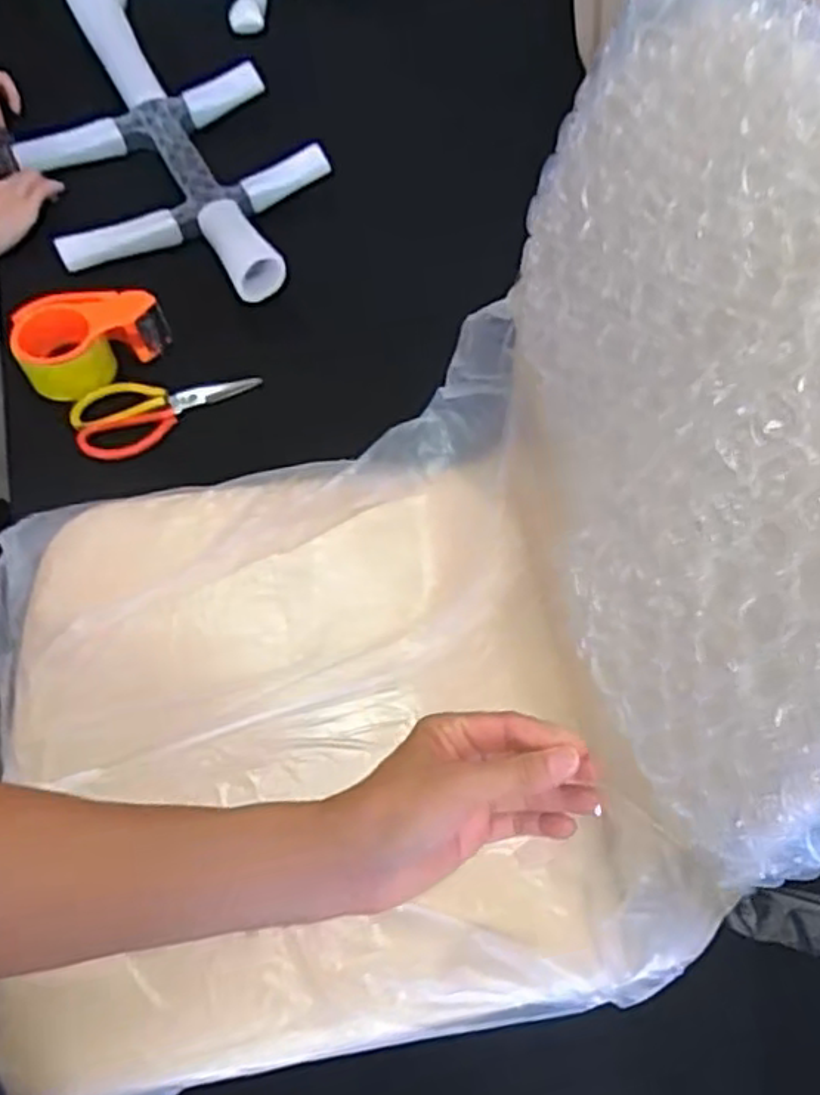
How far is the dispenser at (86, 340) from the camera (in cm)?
87.8
